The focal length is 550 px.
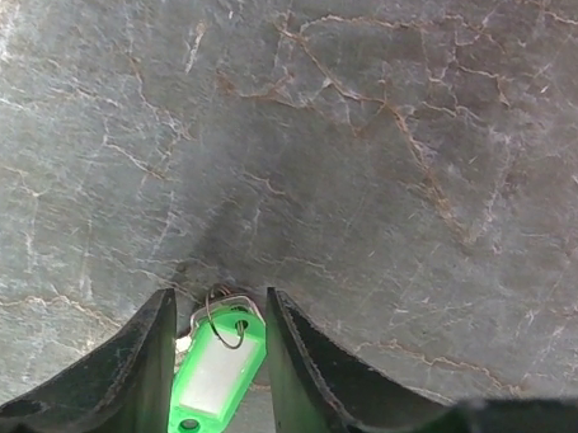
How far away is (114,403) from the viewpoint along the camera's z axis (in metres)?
0.073

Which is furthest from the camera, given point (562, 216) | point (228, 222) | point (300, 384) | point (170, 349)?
point (562, 216)

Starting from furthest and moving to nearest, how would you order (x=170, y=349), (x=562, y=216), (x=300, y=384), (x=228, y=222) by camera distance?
(x=562, y=216), (x=228, y=222), (x=170, y=349), (x=300, y=384)

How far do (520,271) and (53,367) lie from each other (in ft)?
0.471

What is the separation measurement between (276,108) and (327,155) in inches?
0.75

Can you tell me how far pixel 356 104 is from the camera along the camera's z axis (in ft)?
0.488

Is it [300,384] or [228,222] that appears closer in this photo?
[300,384]

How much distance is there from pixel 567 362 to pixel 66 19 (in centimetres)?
18.4

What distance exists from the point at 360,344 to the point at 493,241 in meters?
0.050

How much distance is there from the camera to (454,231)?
16.6cm

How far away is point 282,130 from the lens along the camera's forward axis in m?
0.147

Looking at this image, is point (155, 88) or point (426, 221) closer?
point (155, 88)

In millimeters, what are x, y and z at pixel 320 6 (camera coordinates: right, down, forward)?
(7, -52, 139)

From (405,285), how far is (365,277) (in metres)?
0.013

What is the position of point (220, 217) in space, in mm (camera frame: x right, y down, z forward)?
(-19, 0, 150)

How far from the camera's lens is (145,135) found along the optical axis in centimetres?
13.9

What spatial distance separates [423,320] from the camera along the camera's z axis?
0.174m

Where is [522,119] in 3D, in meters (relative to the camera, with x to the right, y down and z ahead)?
(0.064, -0.026, 0.160)

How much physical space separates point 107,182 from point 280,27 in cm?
5.9

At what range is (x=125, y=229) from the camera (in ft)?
0.478

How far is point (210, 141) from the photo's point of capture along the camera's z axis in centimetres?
14.4

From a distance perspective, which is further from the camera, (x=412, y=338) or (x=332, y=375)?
(x=412, y=338)

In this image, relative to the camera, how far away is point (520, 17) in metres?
0.151
